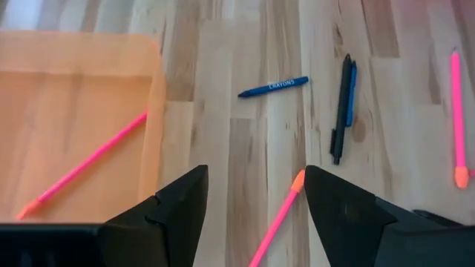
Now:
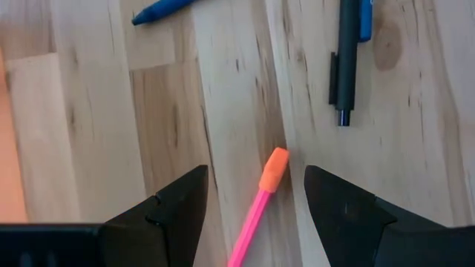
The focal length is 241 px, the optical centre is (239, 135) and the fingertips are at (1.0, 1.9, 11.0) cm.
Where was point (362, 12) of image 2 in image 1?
[348, 113]
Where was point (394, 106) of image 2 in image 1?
[361, 160]
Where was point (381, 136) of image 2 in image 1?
[354, 174]
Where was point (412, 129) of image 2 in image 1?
[369, 173]
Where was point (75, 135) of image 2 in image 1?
[193, 146]
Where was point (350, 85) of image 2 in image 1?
[340, 146]
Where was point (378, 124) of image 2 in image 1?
[352, 168]
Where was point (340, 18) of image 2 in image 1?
[338, 113]
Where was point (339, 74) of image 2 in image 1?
[335, 139]
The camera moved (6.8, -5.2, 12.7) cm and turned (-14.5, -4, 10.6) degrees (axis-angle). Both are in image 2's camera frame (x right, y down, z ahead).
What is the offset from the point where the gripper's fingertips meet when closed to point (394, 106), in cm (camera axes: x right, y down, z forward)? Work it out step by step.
In image 1: (361, 160)
Lens distortion: small
Without the rotation = (361, 160) rotated by (14.5, 4, -10.6) degrees = (382, 73)
Disparity in y = 73 − 106 = -33 px
Pixels from centre = 73 − 135 = -62 px
Depth = (focal length × move down − pixels from centre × move ahead) ÷ disparity = (241 × (-5.2) − (-62) × 12.7) ÷ (-33) = (-1253.2 − (-787.4)) ÷ (-33) = -465.8 ÷ (-33) = 14.1 cm
Right of the camera = (x − centre x) × depth ÷ focal length = (394 − 239) × 14.1 ÷ 241 = 9.1 cm
Down from the camera = (y − centre y) × depth ÷ focal length = (106 − 135) × 14.1 ÷ 241 = -1.7 cm
Offset = (right, down, depth) − fingertips = (9.1, -1.7, 14.1) − (1.0, 1.9, 11.0) = (8.1, -3.6, 3.1) cm
Is that point where the fingertips would close? no
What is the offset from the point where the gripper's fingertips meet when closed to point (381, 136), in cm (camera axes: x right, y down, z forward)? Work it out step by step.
In image 1: (354, 174)
Lens distortion: small
Without the rotation = (354, 174) rotated by (14.5, 4, -10.6) degrees = (375, 89)
Disparity in y = 89 − 136 = -47 px
Pixels from centre = 89 − 135 = -46 px
Depth = (focal length × move down − pixels from centre × move ahead) ÷ disparity = (241 × (-5.2) − (-46) × 12.7) ÷ (-47) = (-1253.2 − (-584.2)) ÷ (-47) = -669 ÷ (-47) = 14.2 cm
Right of the camera = (x − centre x) × depth ÷ focal length = (381 − 239) × 14.2 ÷ 241 = 8.4 cm
Down from the camera = (y − centre y) × depth ÷ focal length = (136 − 135) × 14.2 ÷ 241 = 0.1 cm
Offset = (right, down, depth) − fingertips = (8.4, 0.1, 14.2) − (1.0, 1.9, 11.0) = (7.4, -1.8, 3.2) cm
Is that point where the fingertips would close? no
